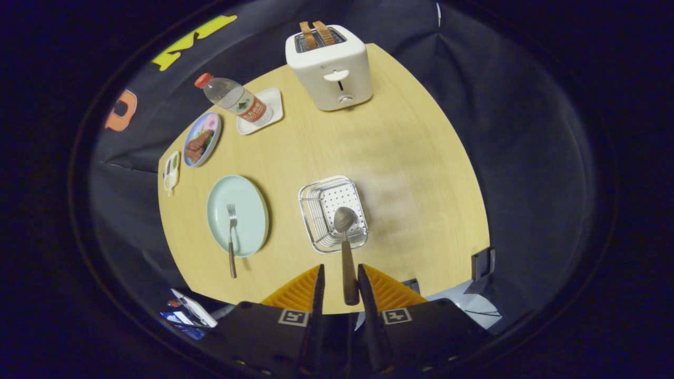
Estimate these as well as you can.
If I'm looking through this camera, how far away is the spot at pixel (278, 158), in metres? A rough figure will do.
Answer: approximately 0.33 m
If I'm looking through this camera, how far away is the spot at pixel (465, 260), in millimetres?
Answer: approximately 239 mm
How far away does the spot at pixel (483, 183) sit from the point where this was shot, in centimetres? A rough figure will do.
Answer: approximately 38 cm
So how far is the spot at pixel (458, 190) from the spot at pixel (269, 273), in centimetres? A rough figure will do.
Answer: approximately 44 cm
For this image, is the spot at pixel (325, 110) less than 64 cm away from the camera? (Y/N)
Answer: Y
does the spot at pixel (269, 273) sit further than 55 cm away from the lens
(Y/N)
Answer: N
